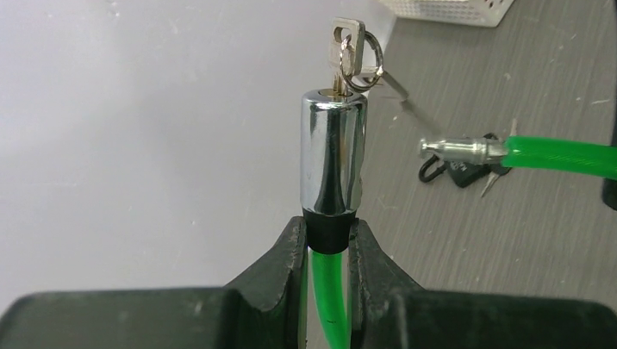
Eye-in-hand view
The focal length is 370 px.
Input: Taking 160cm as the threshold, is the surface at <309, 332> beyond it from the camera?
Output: no
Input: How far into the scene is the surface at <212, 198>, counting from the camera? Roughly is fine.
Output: 66cm
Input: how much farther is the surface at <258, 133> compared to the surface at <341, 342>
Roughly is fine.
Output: 53cm
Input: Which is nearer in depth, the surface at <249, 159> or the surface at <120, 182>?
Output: the surface at <120, 182>
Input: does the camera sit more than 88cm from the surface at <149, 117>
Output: no
